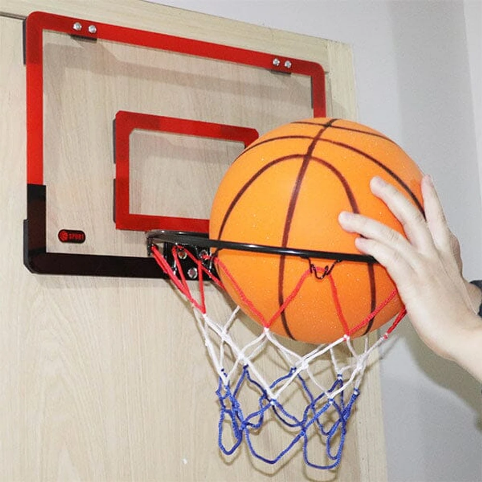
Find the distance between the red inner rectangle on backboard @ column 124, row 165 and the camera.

About 48.8 in

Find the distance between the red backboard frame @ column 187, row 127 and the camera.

About 50.3 in

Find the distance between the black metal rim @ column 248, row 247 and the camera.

About 41.0 in

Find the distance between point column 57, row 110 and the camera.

About 48.2 in

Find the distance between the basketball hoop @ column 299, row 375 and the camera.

About 51.2 in

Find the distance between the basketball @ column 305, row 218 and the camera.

About 41.0 in

